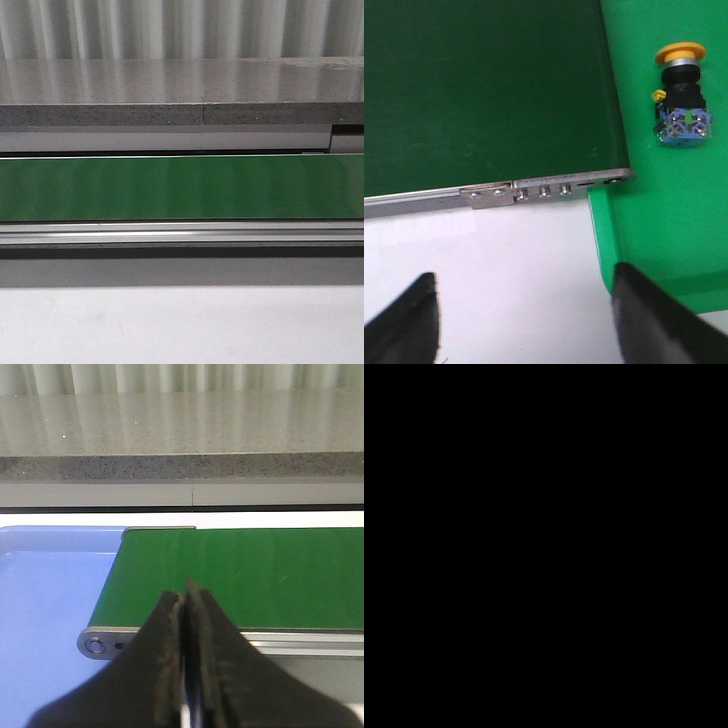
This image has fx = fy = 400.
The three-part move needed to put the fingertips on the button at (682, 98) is 12 cm to the right, 2 cm up and 23 cm forward.
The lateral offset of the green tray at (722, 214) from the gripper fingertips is 16 cm to the right.
